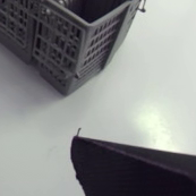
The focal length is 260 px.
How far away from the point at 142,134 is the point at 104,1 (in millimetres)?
158

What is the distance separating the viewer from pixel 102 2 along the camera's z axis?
278mm

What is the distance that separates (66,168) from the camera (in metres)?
0.263

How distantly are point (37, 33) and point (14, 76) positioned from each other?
71 millimetres

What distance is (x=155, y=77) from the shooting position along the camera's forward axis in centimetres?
36.1

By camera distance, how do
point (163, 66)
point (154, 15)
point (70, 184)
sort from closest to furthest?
point (70, 184)
point (163, 66)
point (154, 15)

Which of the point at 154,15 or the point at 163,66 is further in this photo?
the point at 154,15

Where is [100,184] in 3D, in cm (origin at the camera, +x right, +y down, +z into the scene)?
(0.3, 3.1, 9.0)

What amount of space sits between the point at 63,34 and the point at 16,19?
6.6 centimetres

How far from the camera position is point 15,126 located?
268 mm

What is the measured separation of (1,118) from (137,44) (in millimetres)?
228

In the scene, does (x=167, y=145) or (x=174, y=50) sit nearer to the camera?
(x=167, y=145)

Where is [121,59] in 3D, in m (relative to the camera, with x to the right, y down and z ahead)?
(0.035, -0.052, 0.360)

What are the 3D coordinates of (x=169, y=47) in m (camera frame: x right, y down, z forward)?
(0.120, -0.076, 0.403)

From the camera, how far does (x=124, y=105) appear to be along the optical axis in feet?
1.055

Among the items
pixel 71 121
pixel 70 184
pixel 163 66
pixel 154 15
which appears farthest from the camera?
pixel 154 15

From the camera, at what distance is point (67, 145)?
27.5 cm

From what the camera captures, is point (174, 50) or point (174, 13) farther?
point (174, 13)

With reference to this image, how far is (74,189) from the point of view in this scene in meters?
0.254

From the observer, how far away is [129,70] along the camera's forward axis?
0.353m

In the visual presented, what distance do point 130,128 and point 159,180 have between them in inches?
9.71

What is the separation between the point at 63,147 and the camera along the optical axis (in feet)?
0.895

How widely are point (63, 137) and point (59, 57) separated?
87mm
